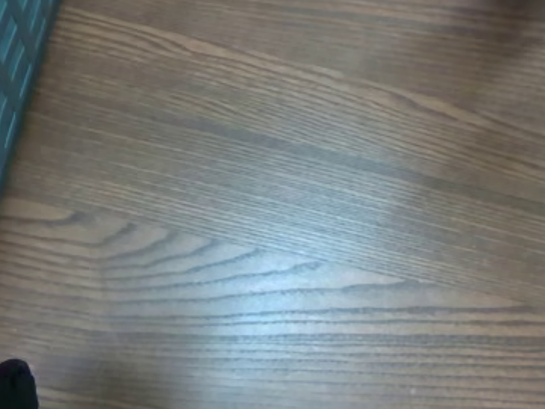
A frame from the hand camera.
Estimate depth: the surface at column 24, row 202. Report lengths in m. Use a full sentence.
By my estimate, the surface at column 24, row 202 is 0.353 m from the camera.

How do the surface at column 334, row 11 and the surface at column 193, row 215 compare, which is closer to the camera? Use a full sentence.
In the comparison between the surface at column 334, row 11 and the surface at column 193, row 215, the closer to the camera is the surface at column 193, row 215.

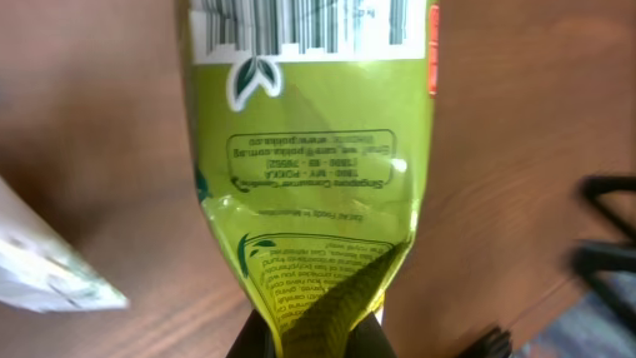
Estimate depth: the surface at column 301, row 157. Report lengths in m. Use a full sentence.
By my estimate, the surface at column 301, row 157 is 0.084 m from the camera.

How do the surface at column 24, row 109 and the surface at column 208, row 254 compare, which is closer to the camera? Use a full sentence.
In the comparison between the surface at column 24, row 109 and the surface at column 208, row 254, the closer to the camera is the surface at column 24, row 109.

